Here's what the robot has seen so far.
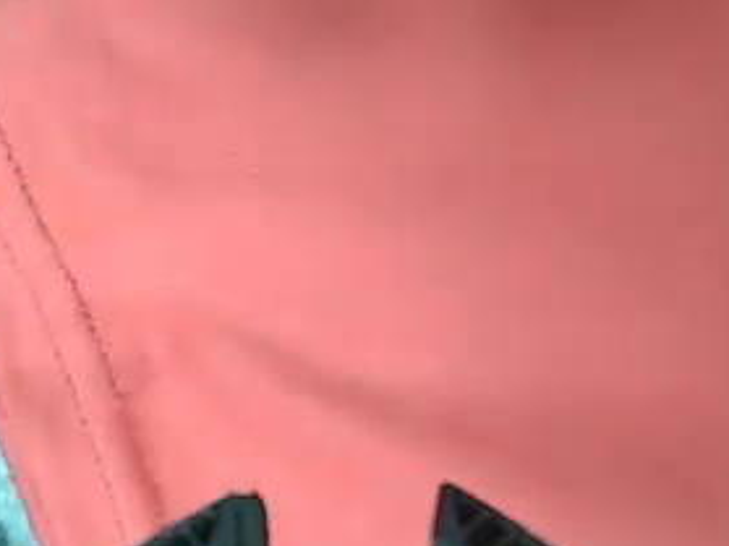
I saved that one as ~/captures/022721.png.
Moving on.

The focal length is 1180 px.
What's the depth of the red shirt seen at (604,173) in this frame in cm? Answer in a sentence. Its depth is about 18.8 centimeters.
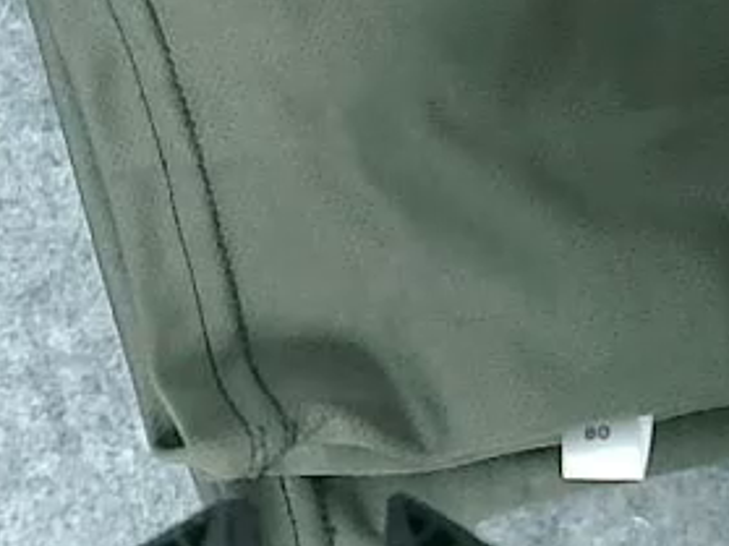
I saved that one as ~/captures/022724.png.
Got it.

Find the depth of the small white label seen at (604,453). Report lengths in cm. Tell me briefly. Roughly 22.4 centimeters.
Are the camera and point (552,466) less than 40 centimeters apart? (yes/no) yes
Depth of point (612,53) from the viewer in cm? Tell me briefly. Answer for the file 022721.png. Depth: 18.3 centimeters.
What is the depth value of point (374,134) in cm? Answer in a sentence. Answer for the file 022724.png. I'd estimate 22.4 centimeters.
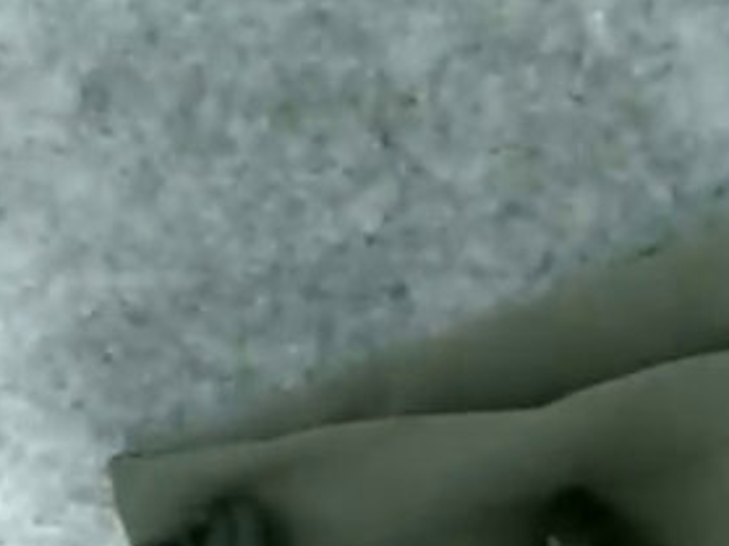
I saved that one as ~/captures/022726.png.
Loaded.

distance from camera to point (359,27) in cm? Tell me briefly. About 11.6 centimeters from the camera.
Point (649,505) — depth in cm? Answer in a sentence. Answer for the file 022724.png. It's roughly 22.5 centimeters from the lens.
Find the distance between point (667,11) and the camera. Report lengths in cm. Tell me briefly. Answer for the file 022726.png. 11.6 centimeters or so.
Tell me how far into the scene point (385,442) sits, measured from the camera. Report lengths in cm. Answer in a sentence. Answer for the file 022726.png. I'd estimate 11.7 centimeters.
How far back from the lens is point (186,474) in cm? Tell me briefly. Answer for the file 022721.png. Roughly 19.6 centimeters.
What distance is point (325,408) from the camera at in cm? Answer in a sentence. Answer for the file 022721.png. I'd estimate 19.4 centimeters.
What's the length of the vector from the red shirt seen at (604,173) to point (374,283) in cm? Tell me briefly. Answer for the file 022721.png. Close to 4.0 centimeters.
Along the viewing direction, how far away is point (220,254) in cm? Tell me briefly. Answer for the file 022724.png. 22.4 centimeters from the camera.
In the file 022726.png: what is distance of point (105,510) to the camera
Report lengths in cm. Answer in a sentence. I'd estimate 12.5 centimeters.
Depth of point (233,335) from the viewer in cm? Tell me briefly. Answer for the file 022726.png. Roughly 12.2 centimeters from the viewpoint.
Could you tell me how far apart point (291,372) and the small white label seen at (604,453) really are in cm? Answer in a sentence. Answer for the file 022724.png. It's about 6.2 centimeters.
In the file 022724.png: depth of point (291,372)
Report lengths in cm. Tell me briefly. 22.5 centimeters, roughly.
